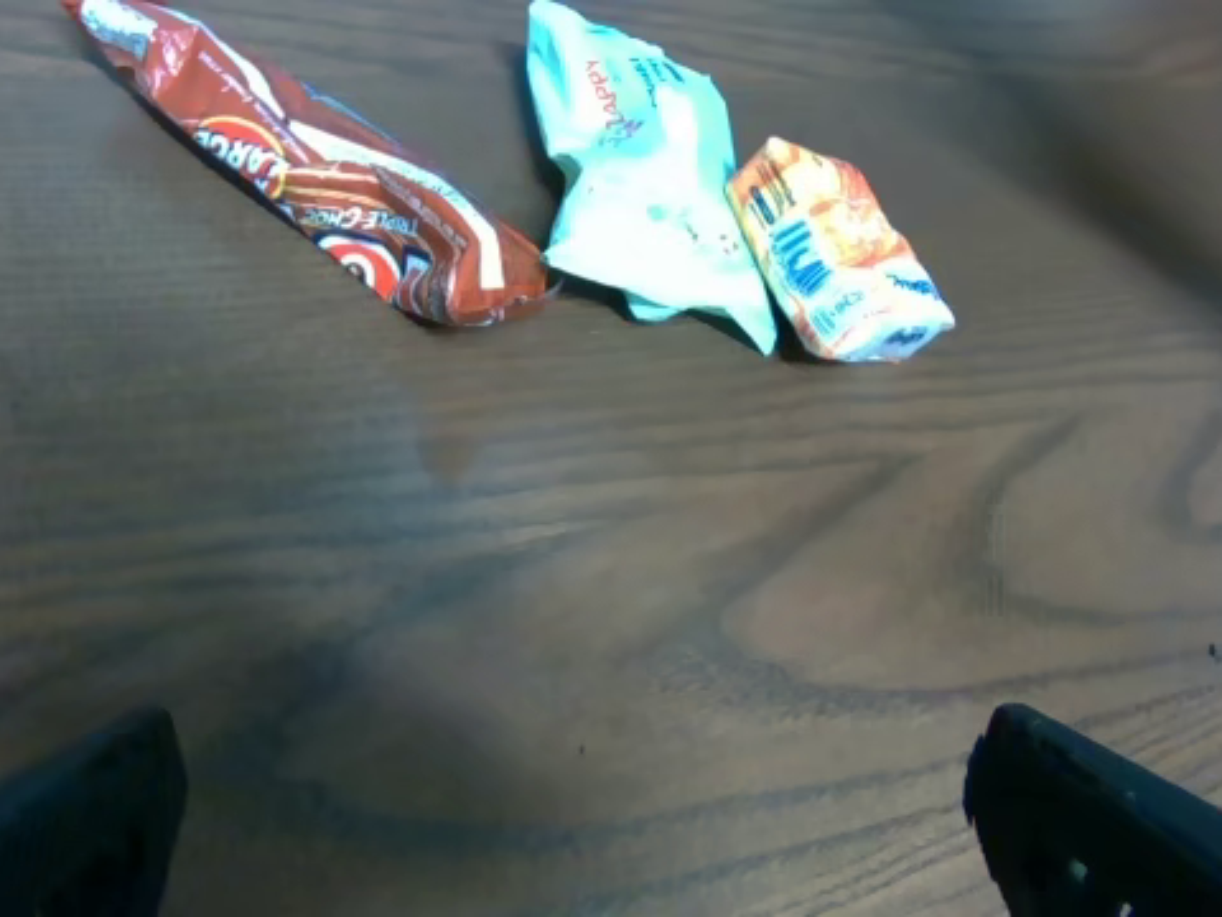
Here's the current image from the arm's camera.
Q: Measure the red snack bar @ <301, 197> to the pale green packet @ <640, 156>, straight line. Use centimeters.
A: 10 cm
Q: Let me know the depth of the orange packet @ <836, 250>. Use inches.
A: 10 in
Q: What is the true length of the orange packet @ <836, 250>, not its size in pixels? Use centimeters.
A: 8 cm
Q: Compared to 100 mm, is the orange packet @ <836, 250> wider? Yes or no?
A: no
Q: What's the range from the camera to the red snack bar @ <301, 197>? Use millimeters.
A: 227 mm
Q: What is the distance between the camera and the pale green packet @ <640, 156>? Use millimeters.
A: 260 mm
